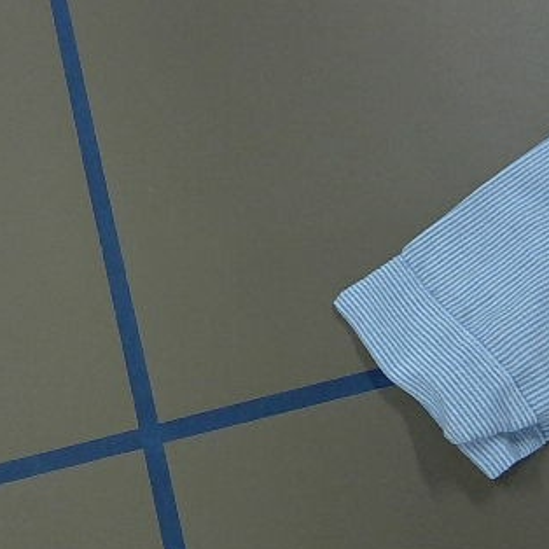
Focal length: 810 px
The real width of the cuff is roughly 4 cm.
